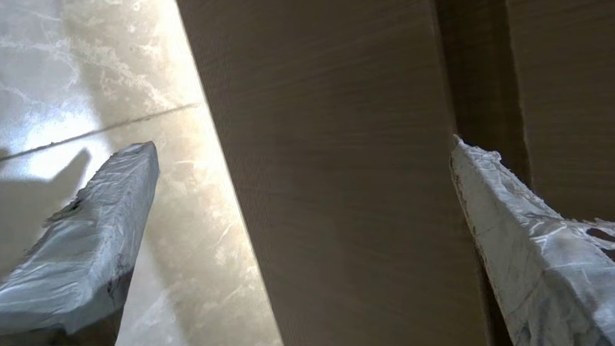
depth from camera for pixel (11, 120)
Use metres.
About 0.455 meters.

Depth of pixel (463, 83) from the viewer, in metres?
About 0.181 meters.

What depth would a depth sensor at the camera report for pixel (463, 126), in metres?
About 0.189 meters.

how far pixel (463, 83) from pixel (53, 256)
Use metres.
About 0.168 meters.

pixel (532, 162) further from lens than pixel (19, 121)
True or false?
False.

Give the depth of pixel (53, 256) relative to the camera. Use metres.
About 0.074 meters.

Is pixel (19, 137) less than 0.23 meters from the camera? True or false?
False.

Estimate the true distance between pixel (463, 126) and pixel (19, 121). Use metres.
About 0.502 meters.

